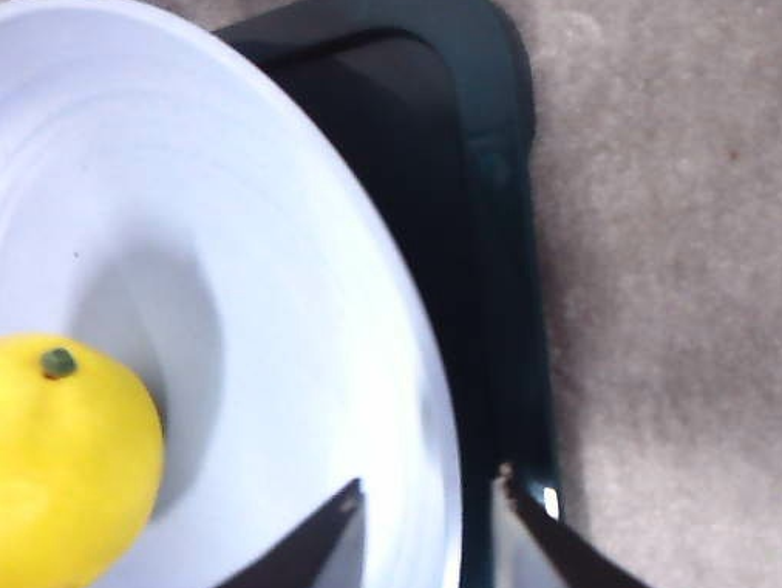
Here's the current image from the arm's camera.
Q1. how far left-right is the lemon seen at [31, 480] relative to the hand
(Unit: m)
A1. Approximately 0.079 m left.

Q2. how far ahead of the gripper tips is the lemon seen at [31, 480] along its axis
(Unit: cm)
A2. Approx. 1.6 cm.

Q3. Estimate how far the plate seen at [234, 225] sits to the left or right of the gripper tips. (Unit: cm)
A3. Should be 4.4 cm left.

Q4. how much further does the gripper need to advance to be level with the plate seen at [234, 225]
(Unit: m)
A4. Approximately 0.050 m.

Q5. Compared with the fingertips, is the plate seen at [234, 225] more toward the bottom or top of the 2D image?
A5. The plate seen at [234, 225] is nearer the top of the 2D image than the fingertips.

